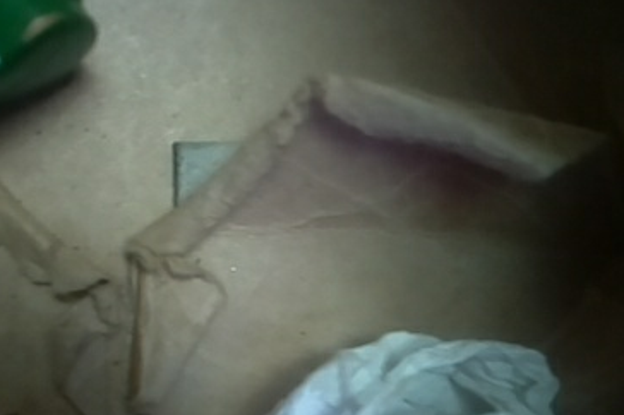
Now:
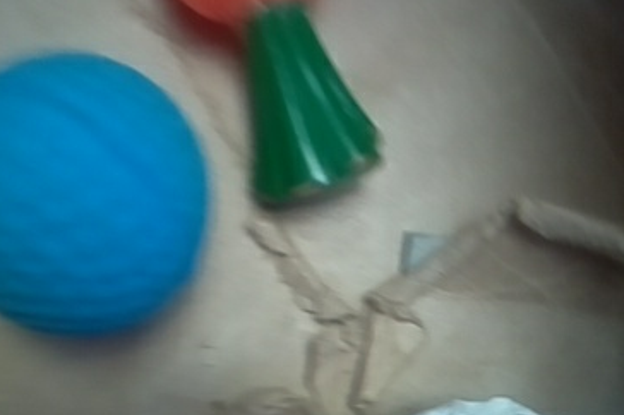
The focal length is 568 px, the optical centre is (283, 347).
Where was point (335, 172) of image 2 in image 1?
[8, 50]
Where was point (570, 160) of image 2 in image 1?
[397, 17]
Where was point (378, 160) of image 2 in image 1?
[86, 26]
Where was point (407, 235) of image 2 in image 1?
[176, 148]
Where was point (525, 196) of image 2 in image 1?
[333, 73]
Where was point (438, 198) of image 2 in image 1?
[214, 87]
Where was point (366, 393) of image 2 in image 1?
[146, 391]
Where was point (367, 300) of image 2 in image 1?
[128, 255]
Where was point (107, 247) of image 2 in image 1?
out of view
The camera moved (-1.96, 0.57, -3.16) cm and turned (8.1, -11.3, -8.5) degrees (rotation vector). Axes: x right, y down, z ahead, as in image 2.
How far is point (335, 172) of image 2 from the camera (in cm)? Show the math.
Same point in image 1: (8, 50)
Lens distortion: too large to triangulate
Depth ≈ 9.0 cm
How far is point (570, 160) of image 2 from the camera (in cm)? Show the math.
Same point in image 1: (397, 17)
Lens distortion: too large to triangulate
Depth ≈ 10.9 cm
